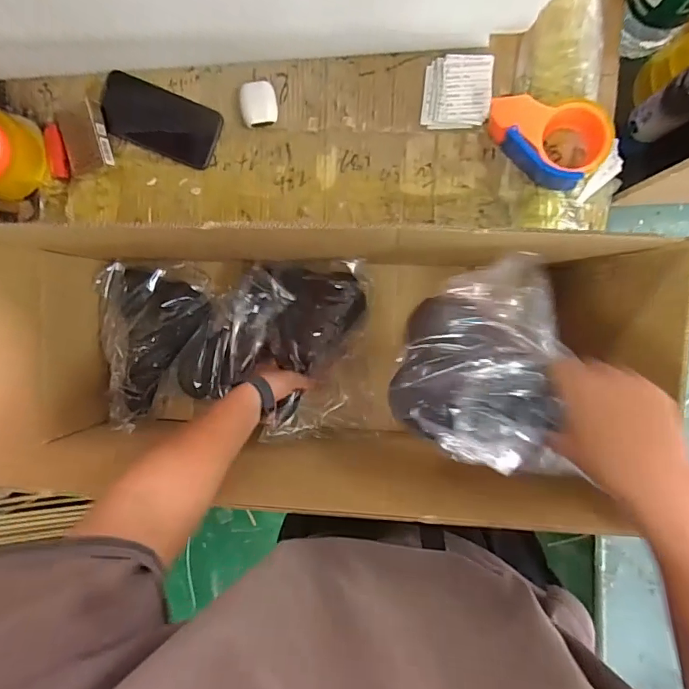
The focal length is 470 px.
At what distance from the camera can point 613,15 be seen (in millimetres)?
569

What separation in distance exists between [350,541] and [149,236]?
0.420m

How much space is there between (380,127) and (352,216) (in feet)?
0.413

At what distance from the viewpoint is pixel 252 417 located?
60.5 cm

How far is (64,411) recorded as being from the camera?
29.09 inches

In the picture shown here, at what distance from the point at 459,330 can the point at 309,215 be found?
10.56 inches

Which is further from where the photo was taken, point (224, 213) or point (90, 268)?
point (90, 268)

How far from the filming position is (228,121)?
64.6cm

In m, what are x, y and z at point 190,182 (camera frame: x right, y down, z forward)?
(-0.212, -0.224, 0.654)

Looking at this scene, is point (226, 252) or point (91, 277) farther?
point (91, 277)

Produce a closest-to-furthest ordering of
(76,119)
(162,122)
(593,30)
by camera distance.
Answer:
(593,30), (76,119), (162,122)

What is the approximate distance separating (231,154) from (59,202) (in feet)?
0.836

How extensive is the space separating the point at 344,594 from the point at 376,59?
62.6 centimetres

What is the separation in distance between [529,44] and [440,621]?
64.7 centimetres

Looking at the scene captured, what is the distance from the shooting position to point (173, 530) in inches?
15.94

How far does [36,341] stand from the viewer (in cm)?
67.5

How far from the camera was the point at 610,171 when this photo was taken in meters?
0.595

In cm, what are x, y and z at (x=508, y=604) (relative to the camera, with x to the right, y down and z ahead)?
(13.1, 20.9, 37.9)

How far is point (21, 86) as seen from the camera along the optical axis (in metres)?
0.657

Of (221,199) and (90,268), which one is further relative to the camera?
(90,268)

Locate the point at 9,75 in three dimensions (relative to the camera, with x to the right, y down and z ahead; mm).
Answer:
(-467, -375, 660)

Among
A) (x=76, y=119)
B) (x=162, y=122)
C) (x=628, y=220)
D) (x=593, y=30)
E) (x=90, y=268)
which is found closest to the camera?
(x=593, y=30)

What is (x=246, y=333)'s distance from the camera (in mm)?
781
